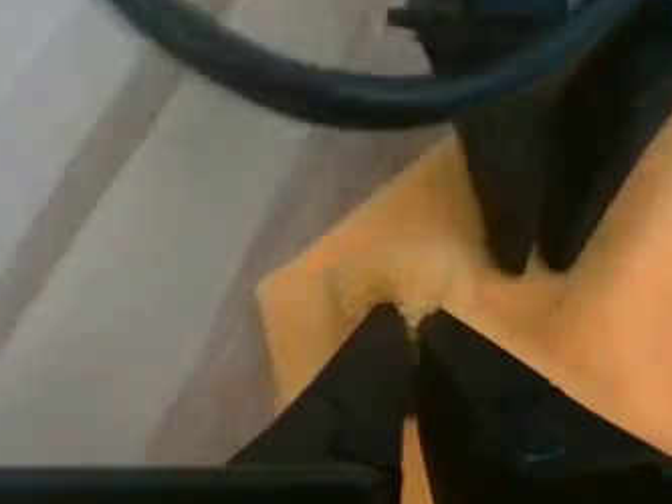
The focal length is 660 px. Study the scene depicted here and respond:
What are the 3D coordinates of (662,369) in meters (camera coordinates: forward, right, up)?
(0.181, 0.090, -0.032)

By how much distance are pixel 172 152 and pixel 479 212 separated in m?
0.093

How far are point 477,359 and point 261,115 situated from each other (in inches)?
5.69

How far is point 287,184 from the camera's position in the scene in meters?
0.199

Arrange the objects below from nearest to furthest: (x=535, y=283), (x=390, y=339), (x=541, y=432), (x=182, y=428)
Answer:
(x=541, y=432), (x=390, y=339), (x=182, y=428), (x=535, y=283)

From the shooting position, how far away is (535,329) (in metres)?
0.182

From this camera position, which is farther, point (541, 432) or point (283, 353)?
point (283, 353)

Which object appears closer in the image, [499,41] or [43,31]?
[499,41]

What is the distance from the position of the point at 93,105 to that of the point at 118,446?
10.3 cm

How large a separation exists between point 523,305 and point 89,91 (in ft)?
0.480

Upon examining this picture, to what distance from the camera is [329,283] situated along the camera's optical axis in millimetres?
178

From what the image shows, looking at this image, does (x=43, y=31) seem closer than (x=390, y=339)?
No

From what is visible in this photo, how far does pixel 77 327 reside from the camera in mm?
171

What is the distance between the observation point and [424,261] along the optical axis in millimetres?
181

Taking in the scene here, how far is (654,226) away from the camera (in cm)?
19.7

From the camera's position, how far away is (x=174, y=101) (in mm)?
206

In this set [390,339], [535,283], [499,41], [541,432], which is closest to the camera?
[541,432]

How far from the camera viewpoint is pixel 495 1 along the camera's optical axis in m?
0.133

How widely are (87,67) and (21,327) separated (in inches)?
3.43

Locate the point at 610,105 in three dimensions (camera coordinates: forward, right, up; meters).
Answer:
(0.159, 0.068, 0.036)

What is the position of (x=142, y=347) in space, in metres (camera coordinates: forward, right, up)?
(0.171, -0.050, -0.025)

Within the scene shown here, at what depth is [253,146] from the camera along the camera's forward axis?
20.3cm

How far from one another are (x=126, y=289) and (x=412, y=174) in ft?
0.293
